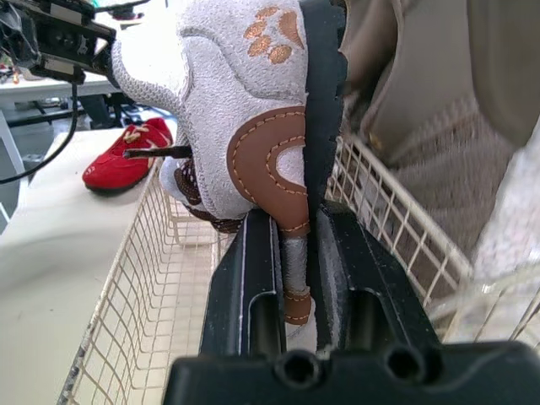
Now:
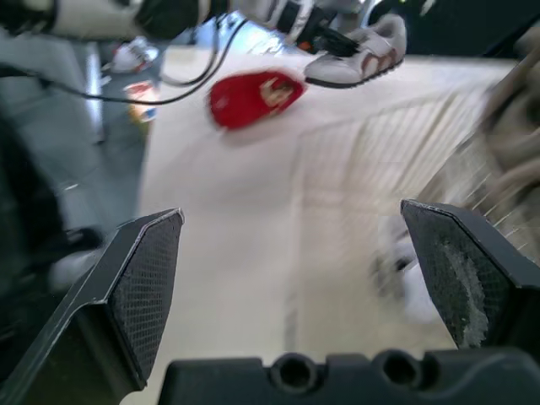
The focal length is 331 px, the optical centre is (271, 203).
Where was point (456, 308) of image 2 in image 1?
on the gripper
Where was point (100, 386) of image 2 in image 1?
on the gripper
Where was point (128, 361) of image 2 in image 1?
on the gripper
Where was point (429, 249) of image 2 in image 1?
on the gripper
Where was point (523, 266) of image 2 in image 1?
on the gripper
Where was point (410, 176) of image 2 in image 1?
hidden
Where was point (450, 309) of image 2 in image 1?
on the gripper
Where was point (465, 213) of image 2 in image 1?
on the gripper
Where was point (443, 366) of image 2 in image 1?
on the gripper
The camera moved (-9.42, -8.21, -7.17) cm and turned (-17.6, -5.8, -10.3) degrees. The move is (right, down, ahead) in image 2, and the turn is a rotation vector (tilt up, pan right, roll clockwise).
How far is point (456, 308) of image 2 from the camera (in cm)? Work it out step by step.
Same point in image 1: it moves with the camera, so can't triangulate
Estimated depth ≈ 7.7 cm
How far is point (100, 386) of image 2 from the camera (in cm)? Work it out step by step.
Same point in image 1: it moves with the camera, so can't triangulate
Estimated depth ≈ 6.1 cm
